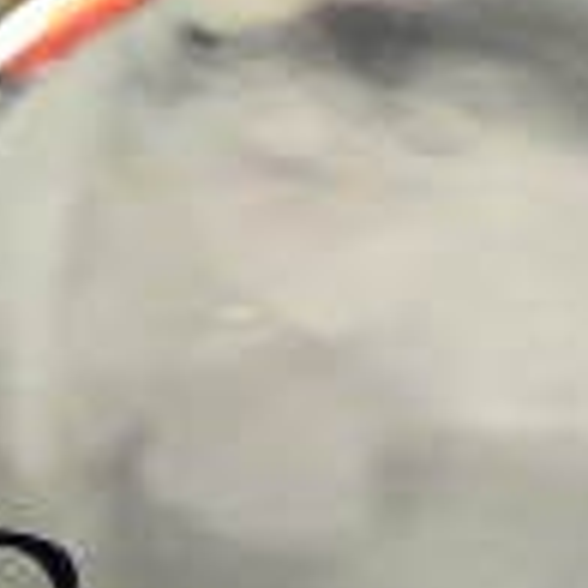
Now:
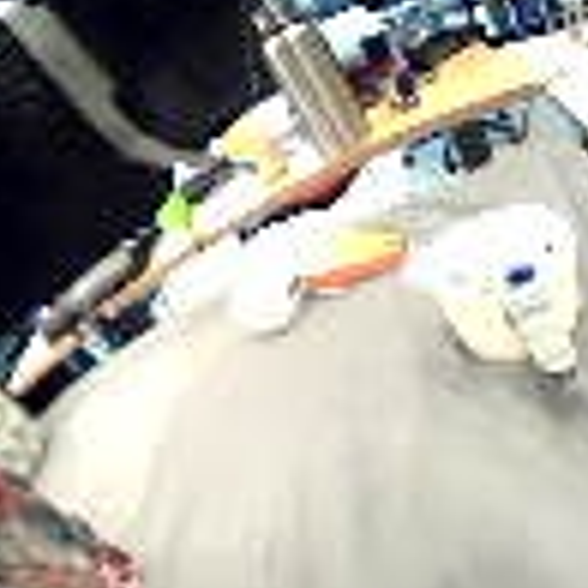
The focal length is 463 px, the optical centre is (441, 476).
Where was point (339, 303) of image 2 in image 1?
[41, 78]
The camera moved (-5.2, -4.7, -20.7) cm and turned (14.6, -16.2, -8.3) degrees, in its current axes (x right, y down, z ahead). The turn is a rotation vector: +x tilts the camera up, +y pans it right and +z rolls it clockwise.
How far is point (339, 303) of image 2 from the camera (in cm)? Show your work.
In image 1: (41, 78)
Lens distortion: too large to triangulate
Depth by eye ≈ 52.8 cm
